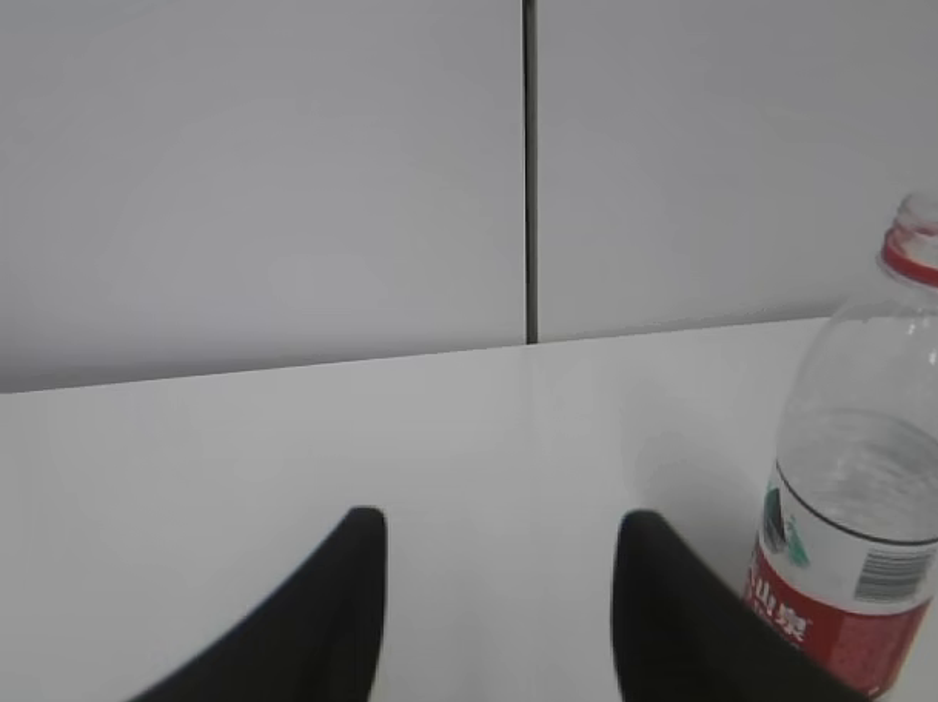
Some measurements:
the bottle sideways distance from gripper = 112 millimetres to the right
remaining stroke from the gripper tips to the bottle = 99 millimetres
